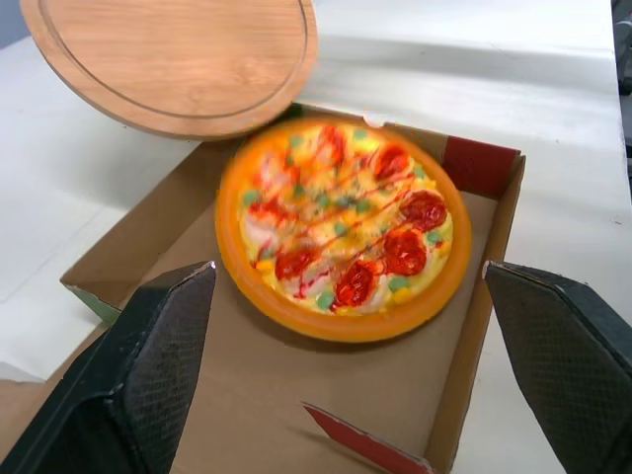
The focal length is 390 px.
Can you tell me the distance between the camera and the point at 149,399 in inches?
2.47

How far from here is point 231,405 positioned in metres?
0.211

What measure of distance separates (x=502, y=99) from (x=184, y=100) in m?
0.313

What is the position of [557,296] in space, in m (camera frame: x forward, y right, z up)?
(0.073, 0.044, -0.011)

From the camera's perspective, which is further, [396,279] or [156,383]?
[396,279]

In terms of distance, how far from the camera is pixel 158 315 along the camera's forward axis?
0.221 feet

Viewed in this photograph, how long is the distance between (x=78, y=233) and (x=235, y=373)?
187 mm

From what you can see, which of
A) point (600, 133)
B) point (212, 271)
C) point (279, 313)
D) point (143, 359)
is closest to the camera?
point (143, 359)

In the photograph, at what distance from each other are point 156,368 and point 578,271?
0.896 feet

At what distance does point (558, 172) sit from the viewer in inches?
12.57

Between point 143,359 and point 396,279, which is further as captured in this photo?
point 396,279

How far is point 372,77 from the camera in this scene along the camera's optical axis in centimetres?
43.9

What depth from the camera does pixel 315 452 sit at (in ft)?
0.634

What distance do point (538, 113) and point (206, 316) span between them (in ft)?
1.301

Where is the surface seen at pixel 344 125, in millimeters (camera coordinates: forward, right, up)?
(282, 18, 80)

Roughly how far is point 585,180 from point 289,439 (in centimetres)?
29.4

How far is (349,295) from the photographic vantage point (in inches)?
8.66

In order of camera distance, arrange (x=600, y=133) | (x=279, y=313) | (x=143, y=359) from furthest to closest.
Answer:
(x=600, y=133) → (x=279, y=313) → (x=143, y=359)

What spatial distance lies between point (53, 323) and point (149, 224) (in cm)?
8.9

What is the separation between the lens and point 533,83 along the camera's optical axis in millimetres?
415

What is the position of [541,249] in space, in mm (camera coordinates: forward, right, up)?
(269, 153, -8)

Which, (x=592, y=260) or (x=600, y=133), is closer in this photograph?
(x=592, y=260)

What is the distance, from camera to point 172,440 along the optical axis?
71 millimetres
